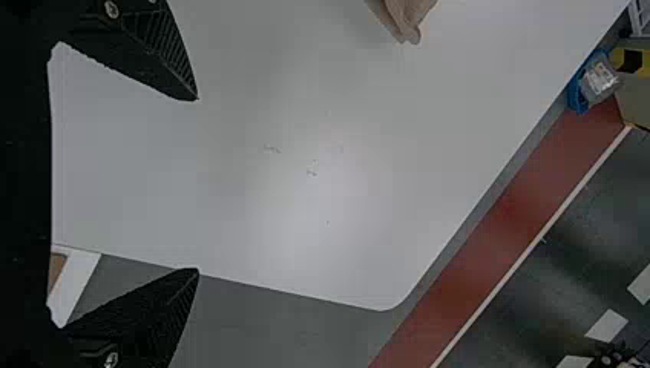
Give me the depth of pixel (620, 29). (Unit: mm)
1854mm
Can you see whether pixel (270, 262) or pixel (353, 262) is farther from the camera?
pixel (353, 262)
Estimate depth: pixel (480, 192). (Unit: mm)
467mm
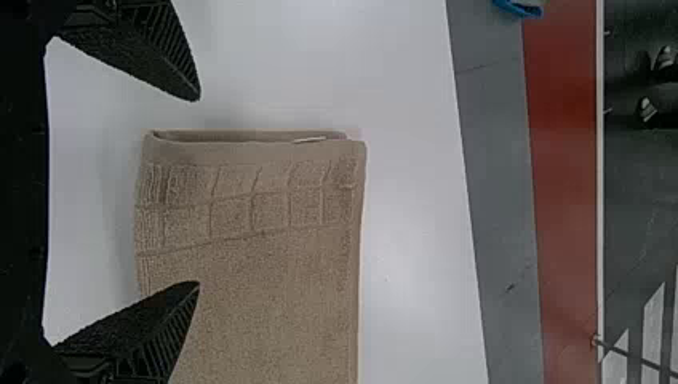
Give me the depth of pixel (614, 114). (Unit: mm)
2520mm
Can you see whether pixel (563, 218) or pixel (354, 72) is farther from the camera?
pixel (563, 218)
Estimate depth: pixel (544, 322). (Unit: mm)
2272mm
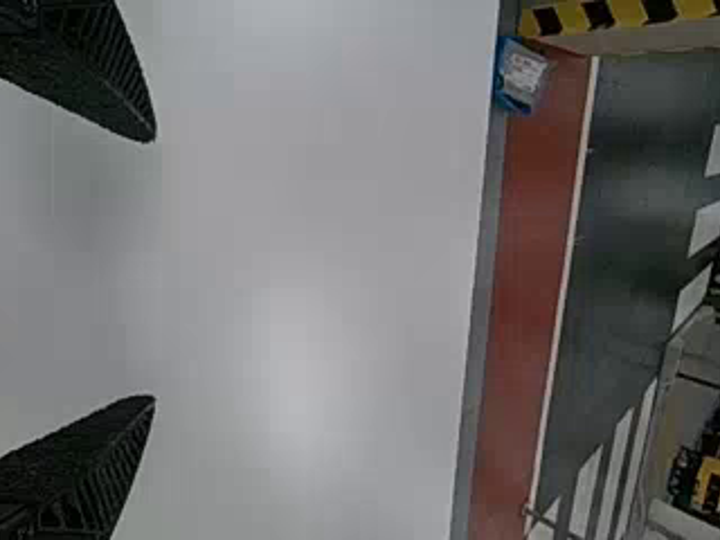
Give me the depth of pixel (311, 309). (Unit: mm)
343mm
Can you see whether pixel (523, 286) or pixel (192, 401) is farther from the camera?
pixel (523, 286)
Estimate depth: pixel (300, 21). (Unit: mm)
285mm
